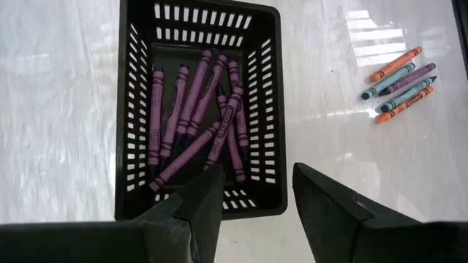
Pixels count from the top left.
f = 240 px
Input: Is the robot's tool lined up with the black basket seen at (170, 28), allowing 0.039 meters of error? Format: JSON
Output: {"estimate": false}
Input: How far forward must the end effector still travel before its fingertips draw even with the blue crayon seen at (402, 72)? Measure in m. A rough figure will do. Format: JSON
Output: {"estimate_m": 0.18}
Input: How far are the pincers' tips from the orange crayon seen at (405, 58)? Measure in m. A rough figure will do. Format: JSON
Output: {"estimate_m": 0.27}
Input: to point at the blue crayon seen at (402, 72) how must the gripper move in left right and up down
Measure in m. A rough figure will do. Format: JSON Count right and up as positive.
Output: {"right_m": 0.18, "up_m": 0.03}
Input: What's the depth of the black basket seen at (170, 28) in this frame? Measure in m. A rough figure will do. Format: JSON
Output: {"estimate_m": 0.19}
